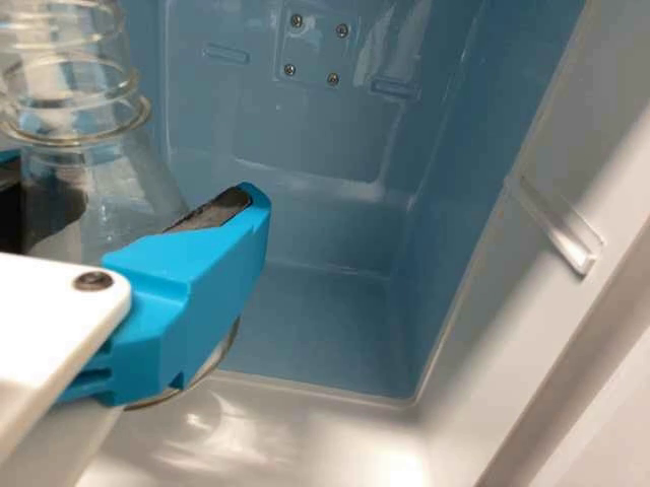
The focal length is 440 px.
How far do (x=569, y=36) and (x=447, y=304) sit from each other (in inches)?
5.53

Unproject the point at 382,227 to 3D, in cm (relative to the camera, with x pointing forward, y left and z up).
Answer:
(35.4, -4.9, 1.3)

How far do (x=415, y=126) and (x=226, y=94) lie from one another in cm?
13.2

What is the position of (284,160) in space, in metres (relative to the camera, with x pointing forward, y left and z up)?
(0.328, 0.027, 0.062)

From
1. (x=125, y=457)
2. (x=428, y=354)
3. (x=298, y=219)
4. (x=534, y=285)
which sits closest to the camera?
(x=534, y=285)

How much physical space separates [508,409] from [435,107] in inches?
8.05

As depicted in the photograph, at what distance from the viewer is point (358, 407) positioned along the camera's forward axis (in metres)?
0.27

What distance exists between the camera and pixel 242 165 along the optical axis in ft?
1.08

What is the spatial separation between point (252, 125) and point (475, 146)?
0.505 ft

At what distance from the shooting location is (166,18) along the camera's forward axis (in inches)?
11.06

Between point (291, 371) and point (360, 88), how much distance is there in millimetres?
193

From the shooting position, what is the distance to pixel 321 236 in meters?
0.36

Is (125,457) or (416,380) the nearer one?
(125,457)

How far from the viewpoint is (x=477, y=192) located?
0.765 ft

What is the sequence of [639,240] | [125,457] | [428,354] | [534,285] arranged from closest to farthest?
[639,240], [534,285], [125,457], [428,354]

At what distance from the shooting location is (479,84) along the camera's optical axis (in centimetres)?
25.6

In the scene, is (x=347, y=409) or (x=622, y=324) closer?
(x=622, y=324)

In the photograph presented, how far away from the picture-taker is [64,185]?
9.7 cm

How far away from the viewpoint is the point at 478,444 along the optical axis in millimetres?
191

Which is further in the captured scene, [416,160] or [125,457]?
[416,160]

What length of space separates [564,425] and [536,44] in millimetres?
158

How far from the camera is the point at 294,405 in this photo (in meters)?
0.26

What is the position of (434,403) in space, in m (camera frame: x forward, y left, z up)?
(0.249, -0.063, -0.089)
